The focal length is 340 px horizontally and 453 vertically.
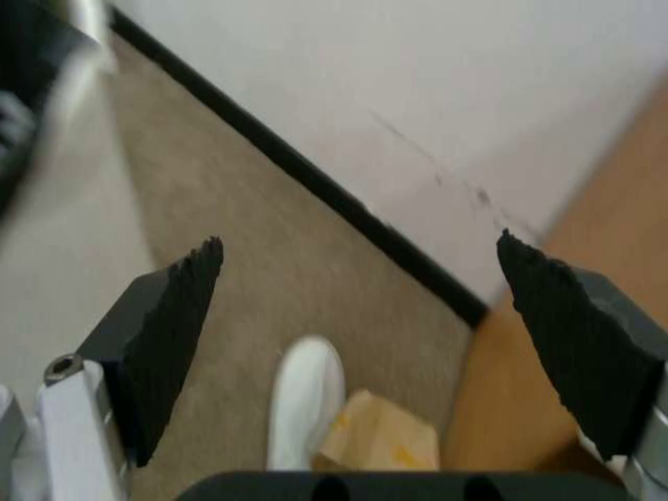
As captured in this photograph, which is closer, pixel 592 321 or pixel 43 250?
pixel 592 321

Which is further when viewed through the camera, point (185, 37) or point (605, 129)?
point (185, 37)

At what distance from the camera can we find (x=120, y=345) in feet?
0.236

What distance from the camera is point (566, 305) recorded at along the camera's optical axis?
0.094 metres

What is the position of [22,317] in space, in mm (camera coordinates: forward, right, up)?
(495, -458, -74)

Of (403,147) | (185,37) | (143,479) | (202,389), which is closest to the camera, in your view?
(143,479)

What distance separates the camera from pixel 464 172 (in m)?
0.584

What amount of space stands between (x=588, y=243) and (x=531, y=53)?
20.7 cm

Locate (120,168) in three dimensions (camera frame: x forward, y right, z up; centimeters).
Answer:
(68.7, -43.7, 12.6)

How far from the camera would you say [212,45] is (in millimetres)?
770

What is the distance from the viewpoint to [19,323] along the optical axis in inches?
19.31

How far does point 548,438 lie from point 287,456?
32.0cm

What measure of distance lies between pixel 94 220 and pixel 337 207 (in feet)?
1.543

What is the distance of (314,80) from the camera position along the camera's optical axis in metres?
0.667

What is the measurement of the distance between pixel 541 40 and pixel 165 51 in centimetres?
83.5

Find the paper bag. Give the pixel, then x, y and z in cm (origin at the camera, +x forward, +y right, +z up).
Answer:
(380, 435), at (46.1, 6.2, -18.8)

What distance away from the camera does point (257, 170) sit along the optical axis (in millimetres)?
785

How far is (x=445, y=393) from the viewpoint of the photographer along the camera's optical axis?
621 mm
